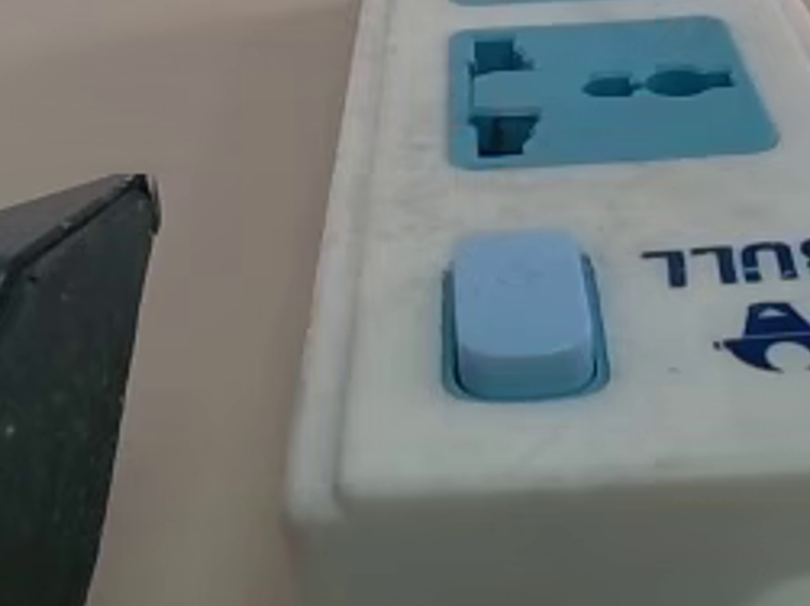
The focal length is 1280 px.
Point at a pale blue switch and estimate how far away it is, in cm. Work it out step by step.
Position in the image: (524, 333)
Endpoints: (447, 321), (596, 311)
Span in pixels = sqrt((596 - 447)^2 + (321 - 311)^2) = 149 px
Real span ≈ 1.1 cm
Distance = focal length * real span / span in pixels = 1280 * 1.1 / 149 = 9.4 cm
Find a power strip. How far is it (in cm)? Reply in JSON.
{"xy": [666, 414], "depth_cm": 9.1}
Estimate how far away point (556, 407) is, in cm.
9.3
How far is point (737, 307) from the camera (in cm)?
10.2
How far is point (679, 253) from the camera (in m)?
0.109
